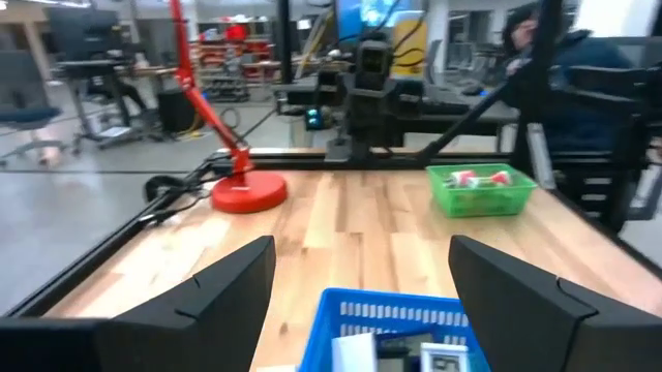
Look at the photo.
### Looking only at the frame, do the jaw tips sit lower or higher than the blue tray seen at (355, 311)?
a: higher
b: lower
a

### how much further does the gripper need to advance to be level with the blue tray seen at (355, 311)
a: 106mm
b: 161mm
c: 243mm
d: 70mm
b

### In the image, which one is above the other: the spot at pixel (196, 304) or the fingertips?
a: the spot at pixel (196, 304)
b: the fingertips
b

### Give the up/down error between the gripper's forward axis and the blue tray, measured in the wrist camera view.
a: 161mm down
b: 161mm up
a

